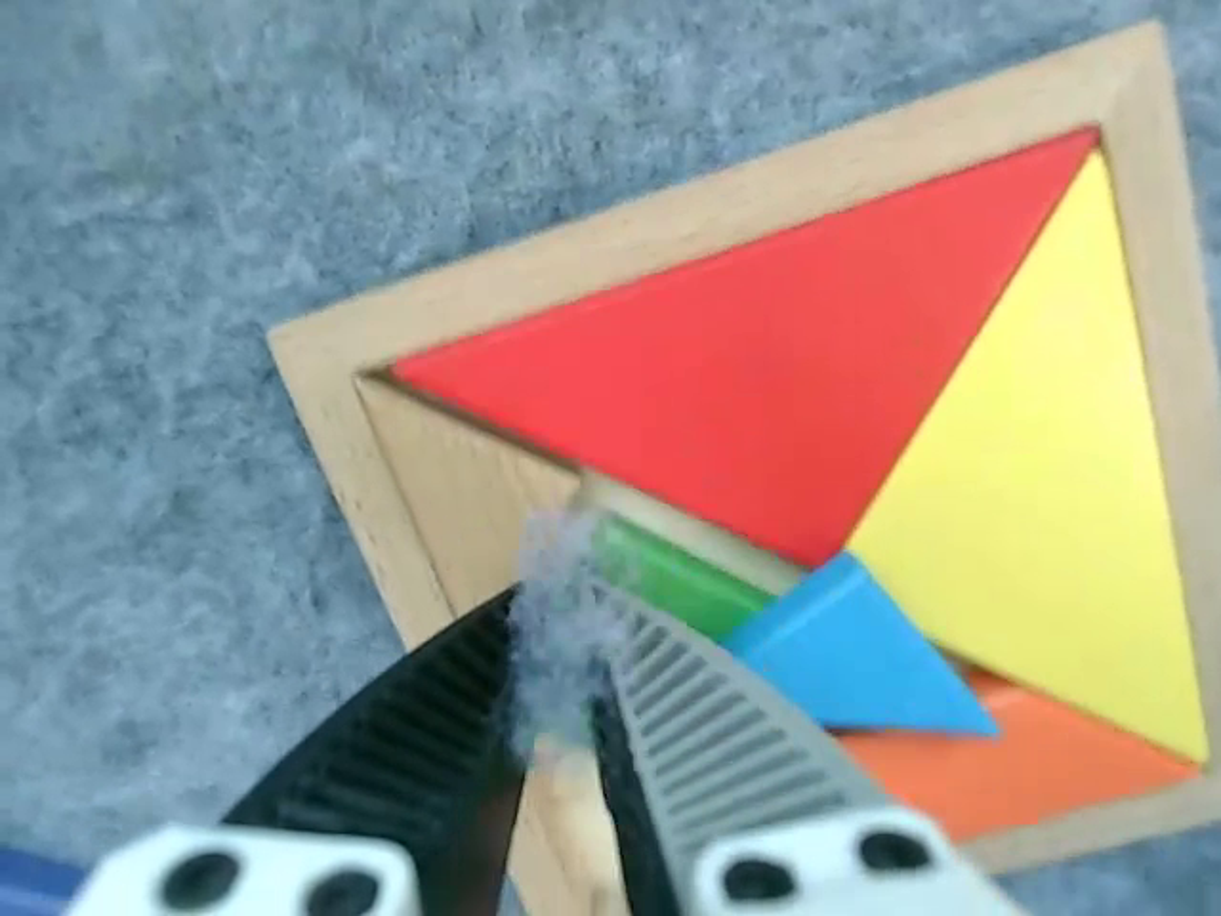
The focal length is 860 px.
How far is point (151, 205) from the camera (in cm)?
11.9
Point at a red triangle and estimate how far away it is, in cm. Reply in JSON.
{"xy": [752, 382], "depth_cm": 11.6}
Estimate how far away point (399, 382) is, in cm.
12.0
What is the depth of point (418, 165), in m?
0.117
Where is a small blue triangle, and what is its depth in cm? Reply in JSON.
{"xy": [836, 647], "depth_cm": 12.0}
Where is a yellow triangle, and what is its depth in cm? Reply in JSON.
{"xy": [1015, 533], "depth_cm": 12.1}
